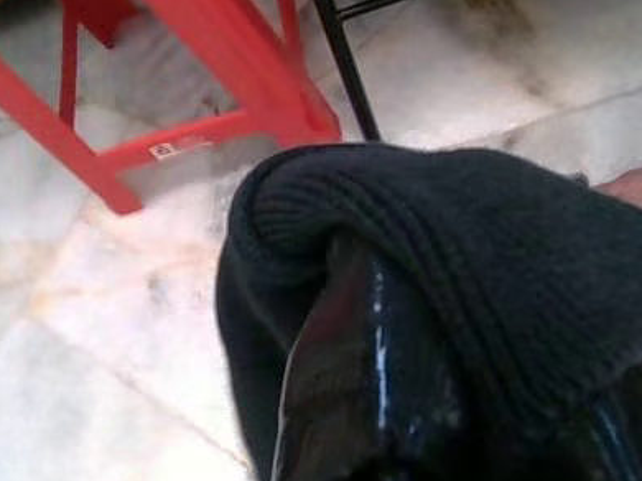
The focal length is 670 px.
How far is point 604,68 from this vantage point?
0.760 meters

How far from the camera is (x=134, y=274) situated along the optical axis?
866 millimetres

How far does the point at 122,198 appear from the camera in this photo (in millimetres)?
863

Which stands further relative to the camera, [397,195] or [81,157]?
[81,157]

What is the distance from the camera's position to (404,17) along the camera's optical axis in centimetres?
86.3

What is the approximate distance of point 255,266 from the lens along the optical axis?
9.5cm

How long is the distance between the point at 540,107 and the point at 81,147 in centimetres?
53.6

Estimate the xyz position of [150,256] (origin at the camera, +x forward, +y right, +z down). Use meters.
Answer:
(0.867, -0.221, 0.020)

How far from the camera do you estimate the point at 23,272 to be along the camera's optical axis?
926 mm

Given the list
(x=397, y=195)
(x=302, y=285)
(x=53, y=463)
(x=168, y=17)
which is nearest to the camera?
(x=397, y=195)

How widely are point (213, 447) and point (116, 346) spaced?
0.614 ft

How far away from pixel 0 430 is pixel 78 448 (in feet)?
0.404

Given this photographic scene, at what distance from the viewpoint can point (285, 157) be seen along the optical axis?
0.296ft

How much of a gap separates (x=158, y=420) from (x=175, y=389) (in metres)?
0.040

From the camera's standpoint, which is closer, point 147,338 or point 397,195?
point 397,195

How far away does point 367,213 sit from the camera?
70 millimetres

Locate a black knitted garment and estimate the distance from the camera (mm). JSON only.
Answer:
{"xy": [509, 261], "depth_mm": 60}

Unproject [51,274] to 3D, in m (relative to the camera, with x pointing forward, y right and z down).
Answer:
(0.910, -0.367, 0.046)
